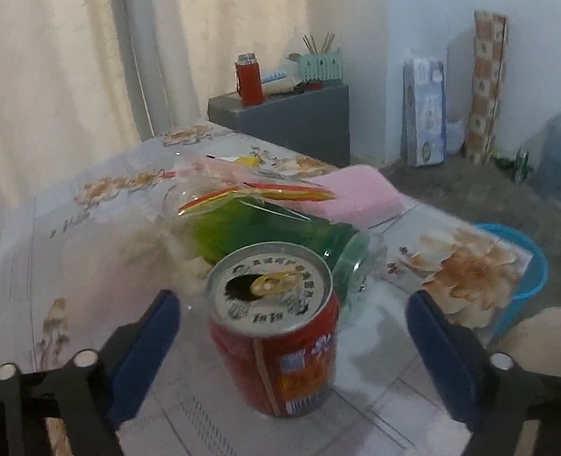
viewer distance to the surface at [101, 53] (centimeters): 84
camera distance the surface at [217, 98] minus the surface at [126, 282] (centimeters): 100
the surface at [167, 277] distance to camera (centimeters): 26
closer: the surface at [75, 93] or the surface at [218, 102]: surface at [75, 93]
Euclidean the surface at [101, 53]–the surface at [75, 93] (centimeters): 17
the surface at [126, 282] / the surface at [218, 102] distance (centimeters): 111
